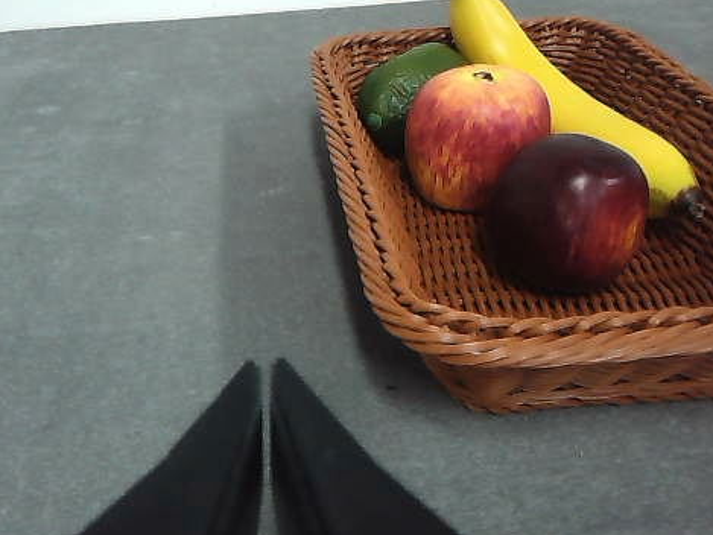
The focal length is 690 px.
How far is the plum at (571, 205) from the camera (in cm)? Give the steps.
Actual span ≈ 6.6 cm
Edge pixels: (524, 284), (608, 145)
Span in the image = √((608 - 524)² + (284 - 145)²) = 162 px
Depth = focal length · actual span / span in the image = 690 · 6.6 / 162 = 28.1 cm
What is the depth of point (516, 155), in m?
0.303
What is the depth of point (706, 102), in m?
0.338
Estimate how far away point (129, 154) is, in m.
0.456
